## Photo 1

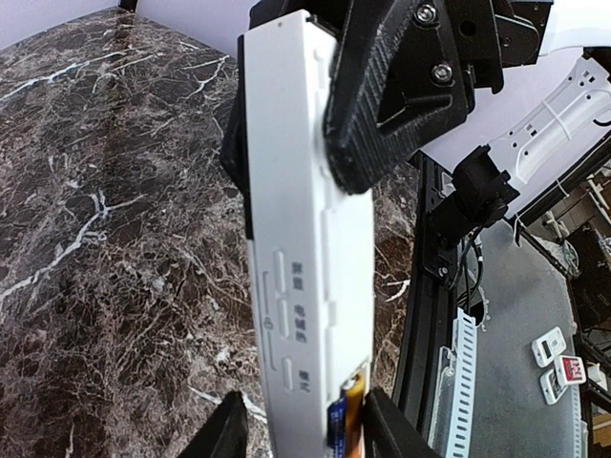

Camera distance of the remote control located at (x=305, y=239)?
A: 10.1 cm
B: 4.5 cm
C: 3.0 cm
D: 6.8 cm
D
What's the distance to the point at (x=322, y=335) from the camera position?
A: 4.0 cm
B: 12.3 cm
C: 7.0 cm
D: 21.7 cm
C
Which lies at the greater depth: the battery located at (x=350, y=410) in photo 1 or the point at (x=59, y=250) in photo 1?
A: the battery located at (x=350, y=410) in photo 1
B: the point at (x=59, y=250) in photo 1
B
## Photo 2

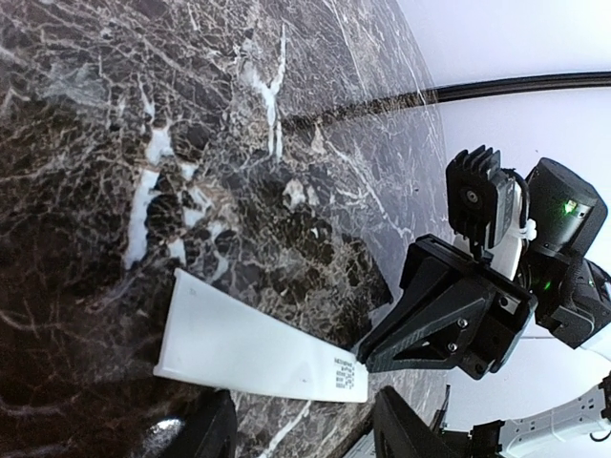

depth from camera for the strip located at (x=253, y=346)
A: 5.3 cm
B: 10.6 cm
B
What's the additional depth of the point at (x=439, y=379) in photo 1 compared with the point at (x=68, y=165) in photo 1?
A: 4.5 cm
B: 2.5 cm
A
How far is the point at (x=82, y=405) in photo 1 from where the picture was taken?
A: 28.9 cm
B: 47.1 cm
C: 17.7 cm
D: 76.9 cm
C
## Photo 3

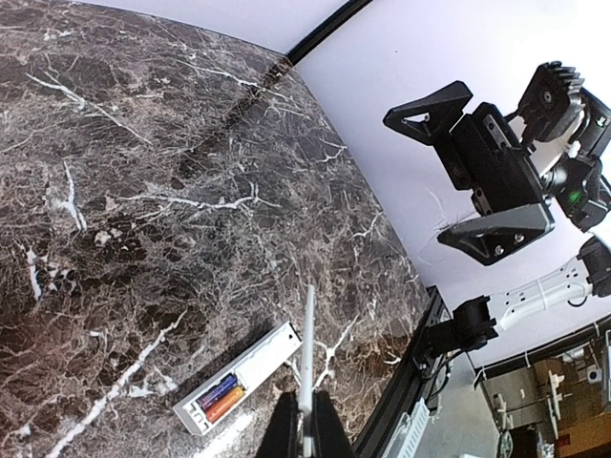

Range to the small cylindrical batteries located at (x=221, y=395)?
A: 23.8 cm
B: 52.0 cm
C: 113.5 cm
A
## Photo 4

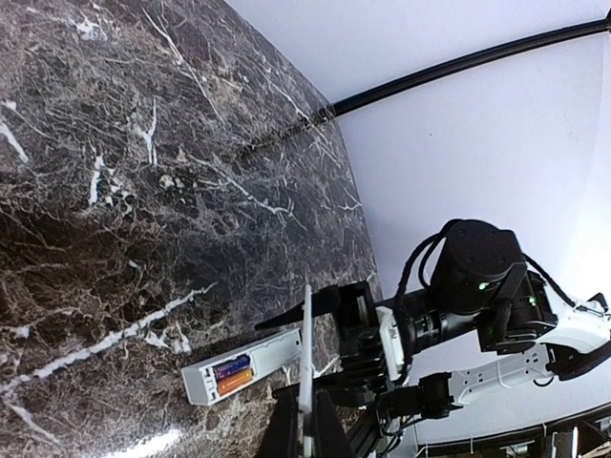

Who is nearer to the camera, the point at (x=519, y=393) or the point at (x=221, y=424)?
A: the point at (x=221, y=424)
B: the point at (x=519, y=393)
A
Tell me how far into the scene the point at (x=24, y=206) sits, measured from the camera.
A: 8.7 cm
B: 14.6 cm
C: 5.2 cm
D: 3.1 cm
B
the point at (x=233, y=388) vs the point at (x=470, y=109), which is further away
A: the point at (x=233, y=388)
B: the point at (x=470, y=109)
B
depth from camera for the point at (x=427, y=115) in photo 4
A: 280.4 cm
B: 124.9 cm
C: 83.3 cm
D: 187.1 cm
C
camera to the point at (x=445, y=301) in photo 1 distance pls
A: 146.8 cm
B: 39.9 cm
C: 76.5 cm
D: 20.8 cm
B
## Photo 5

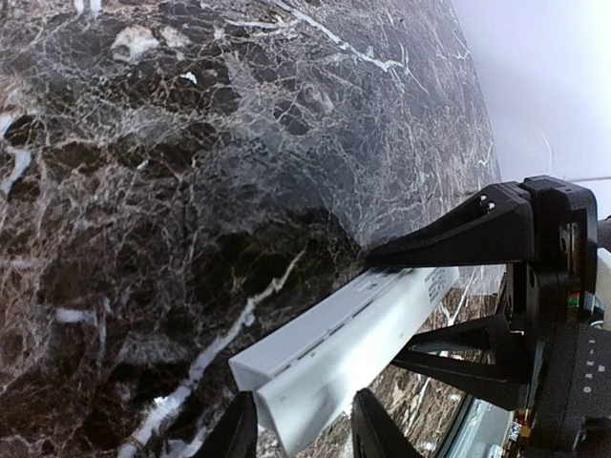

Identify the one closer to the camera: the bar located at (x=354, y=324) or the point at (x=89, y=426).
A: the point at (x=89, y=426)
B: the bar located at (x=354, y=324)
A
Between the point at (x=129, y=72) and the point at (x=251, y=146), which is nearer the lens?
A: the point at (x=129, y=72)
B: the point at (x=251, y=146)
A
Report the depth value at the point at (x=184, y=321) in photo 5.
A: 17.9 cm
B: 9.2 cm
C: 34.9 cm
B
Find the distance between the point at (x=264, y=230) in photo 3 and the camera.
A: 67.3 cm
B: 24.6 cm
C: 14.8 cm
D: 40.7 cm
D
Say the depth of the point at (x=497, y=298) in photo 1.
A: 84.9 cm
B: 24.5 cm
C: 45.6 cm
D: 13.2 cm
C
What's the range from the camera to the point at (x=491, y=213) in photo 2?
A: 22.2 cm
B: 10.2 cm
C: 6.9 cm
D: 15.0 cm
D
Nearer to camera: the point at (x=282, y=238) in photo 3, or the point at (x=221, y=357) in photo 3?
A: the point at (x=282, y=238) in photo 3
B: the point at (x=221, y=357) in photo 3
B
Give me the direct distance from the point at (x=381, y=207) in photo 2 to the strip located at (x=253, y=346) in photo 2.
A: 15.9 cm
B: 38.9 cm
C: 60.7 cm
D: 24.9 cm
A
